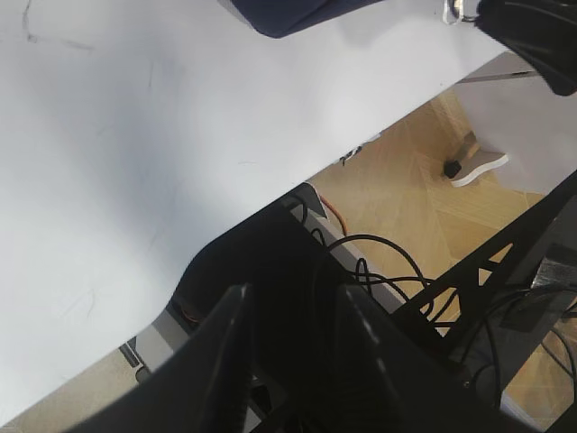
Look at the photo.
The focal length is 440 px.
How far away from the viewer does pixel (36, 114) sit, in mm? 239 mm
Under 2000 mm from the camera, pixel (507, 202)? yes
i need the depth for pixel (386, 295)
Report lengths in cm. 69.6 cm
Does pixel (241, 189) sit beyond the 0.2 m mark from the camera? yes
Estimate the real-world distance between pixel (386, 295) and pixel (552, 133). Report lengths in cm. 75.5 cm
